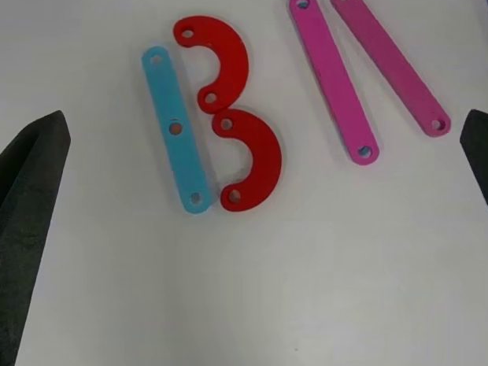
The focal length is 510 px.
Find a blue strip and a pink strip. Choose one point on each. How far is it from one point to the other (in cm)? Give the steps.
Blue strip: pixel (160, 75), depth ≈ 35.4 cm
Pink strip: pixel (305, 11), depth ≈ 35.8 cm
Difference in the image plane ≈ 11.1 cm
Depth difference = 35.8 - 35.4 = 0.4 cm
Distance = √(difference in the image plane² + depth difference²) = √(11.1² + 0.4²) = 11.1 cm
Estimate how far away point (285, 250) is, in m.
0.349
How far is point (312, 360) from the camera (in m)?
0.339
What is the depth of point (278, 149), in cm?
35.1
